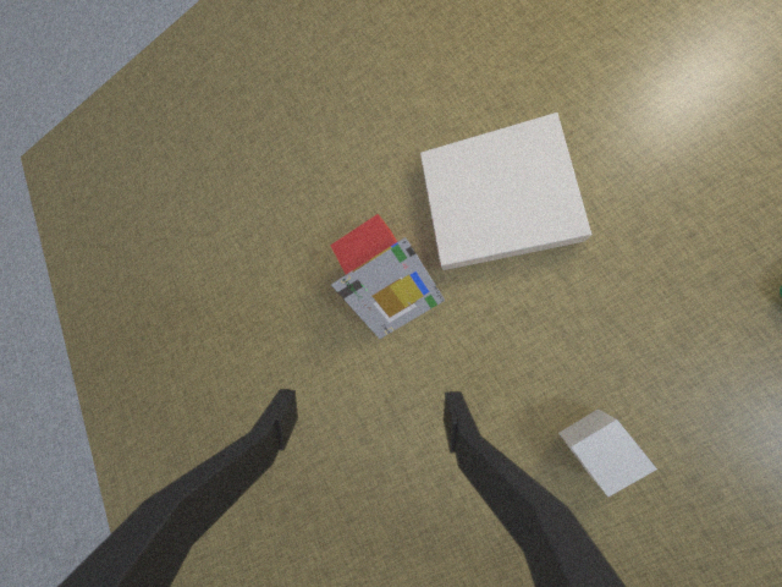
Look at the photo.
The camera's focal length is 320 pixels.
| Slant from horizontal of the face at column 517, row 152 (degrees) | 0 |
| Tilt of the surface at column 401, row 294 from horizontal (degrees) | 49 |
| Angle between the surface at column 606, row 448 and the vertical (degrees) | 90 |
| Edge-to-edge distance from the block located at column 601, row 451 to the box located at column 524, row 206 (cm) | 17 |
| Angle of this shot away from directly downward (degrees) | 17 |
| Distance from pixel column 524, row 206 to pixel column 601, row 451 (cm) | 24 |
